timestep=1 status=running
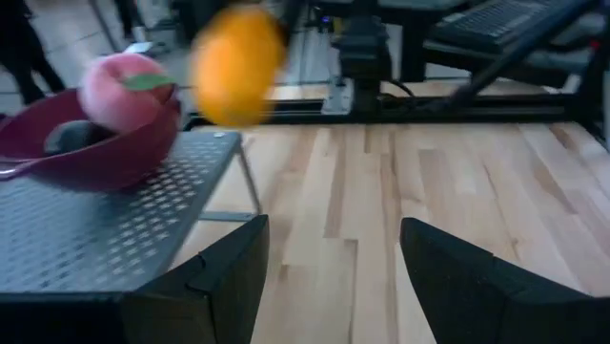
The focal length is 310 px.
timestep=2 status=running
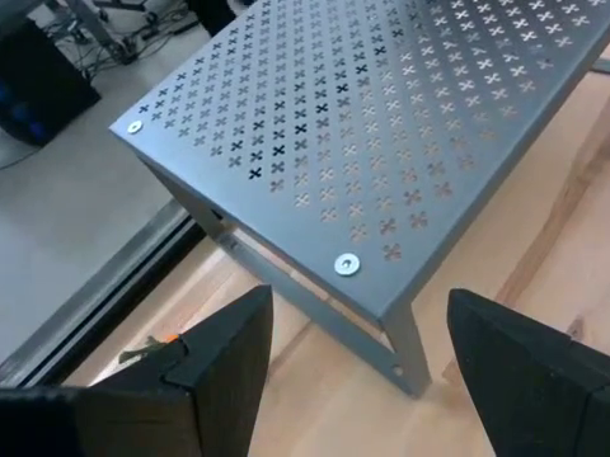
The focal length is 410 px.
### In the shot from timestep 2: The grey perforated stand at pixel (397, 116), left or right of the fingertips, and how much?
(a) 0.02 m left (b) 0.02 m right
(b) 0.02 m right

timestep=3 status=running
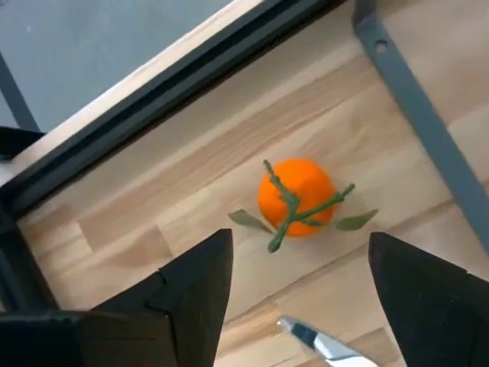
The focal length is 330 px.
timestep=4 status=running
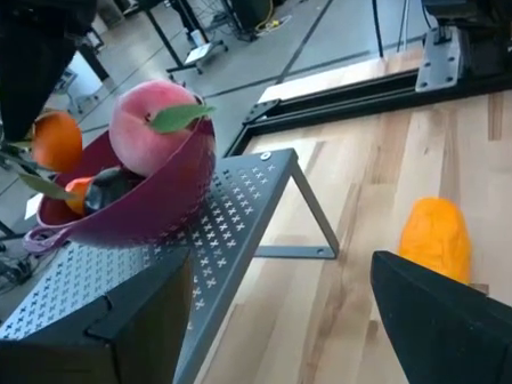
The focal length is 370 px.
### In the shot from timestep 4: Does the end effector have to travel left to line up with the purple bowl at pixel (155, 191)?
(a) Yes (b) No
(a) Yes

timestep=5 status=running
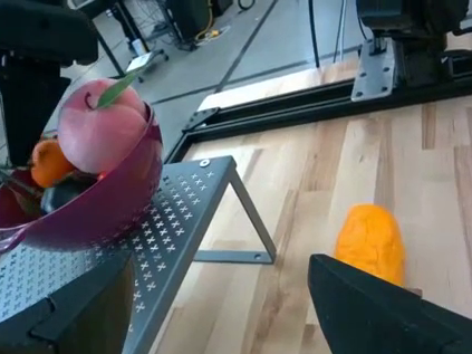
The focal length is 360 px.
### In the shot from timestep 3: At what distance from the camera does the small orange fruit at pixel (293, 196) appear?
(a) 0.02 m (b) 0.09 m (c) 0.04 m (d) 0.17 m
(d) 0.17 m

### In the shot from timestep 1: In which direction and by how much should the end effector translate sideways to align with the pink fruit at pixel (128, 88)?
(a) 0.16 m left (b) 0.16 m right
(a) 0.16 m left

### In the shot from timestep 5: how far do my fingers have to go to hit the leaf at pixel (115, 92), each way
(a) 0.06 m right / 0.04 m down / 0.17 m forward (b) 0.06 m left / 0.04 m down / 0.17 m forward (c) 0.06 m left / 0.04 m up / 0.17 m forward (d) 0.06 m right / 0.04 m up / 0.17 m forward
(c) 0.06 m left / 0.04 m up / 0.17 m forward

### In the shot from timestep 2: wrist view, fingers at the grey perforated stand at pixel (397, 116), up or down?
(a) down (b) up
(b) up

